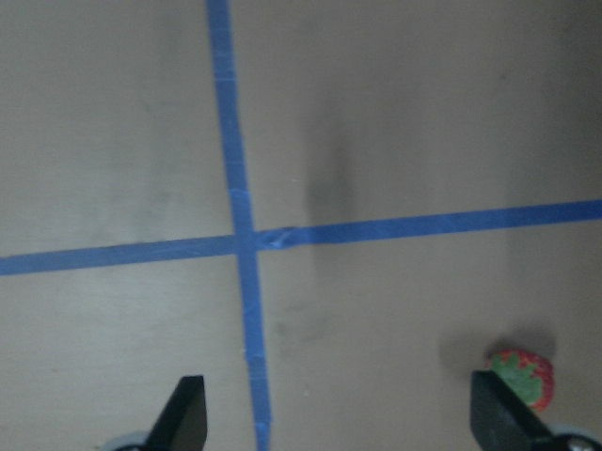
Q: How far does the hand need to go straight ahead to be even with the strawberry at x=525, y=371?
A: 44 millimeters
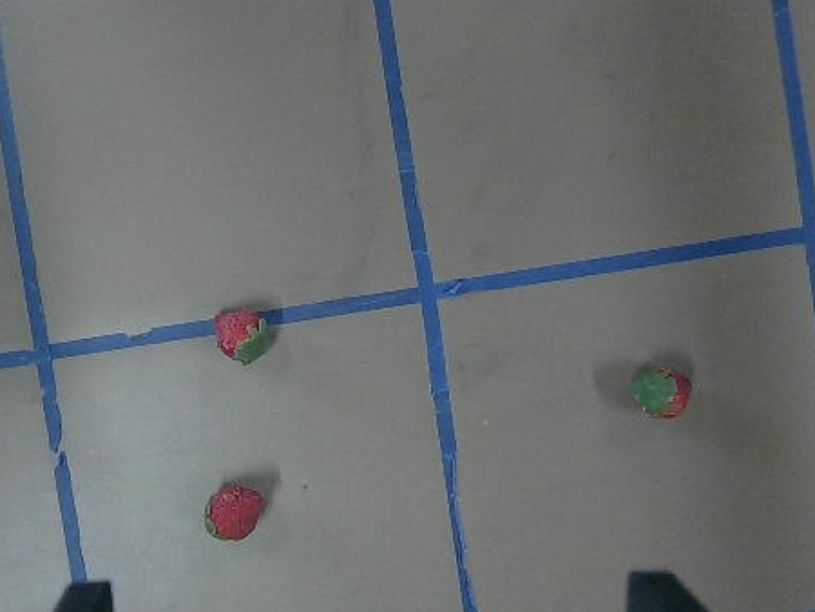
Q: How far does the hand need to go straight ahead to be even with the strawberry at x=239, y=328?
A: 342 millimeters
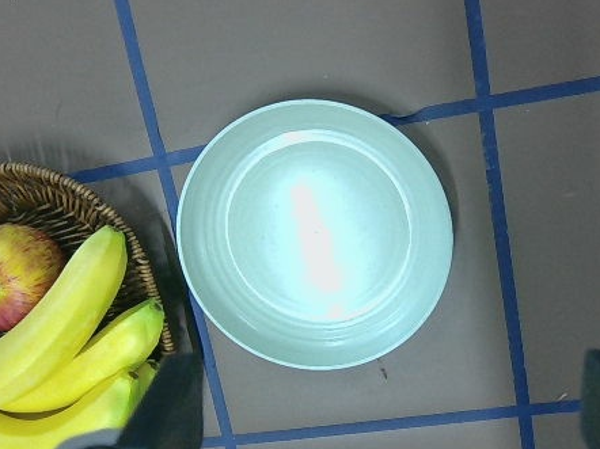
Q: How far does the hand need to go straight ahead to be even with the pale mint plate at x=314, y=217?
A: 301 millimeters
